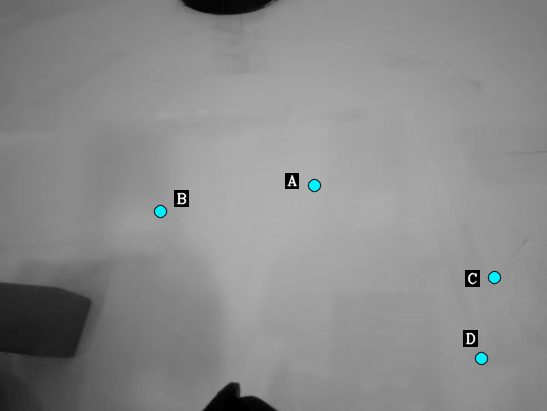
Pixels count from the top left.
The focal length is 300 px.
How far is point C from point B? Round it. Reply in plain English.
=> The distance is about 0.19 meters.
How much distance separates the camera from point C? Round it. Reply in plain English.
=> Approximately 0.16 meters.
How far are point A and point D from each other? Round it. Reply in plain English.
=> Looks like 0.12 meters.
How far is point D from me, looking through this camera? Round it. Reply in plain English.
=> 0.15 meters, roughly.
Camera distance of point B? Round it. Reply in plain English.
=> About 0.18 meters.
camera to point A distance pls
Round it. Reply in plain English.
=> Looks like 0.18 meters.
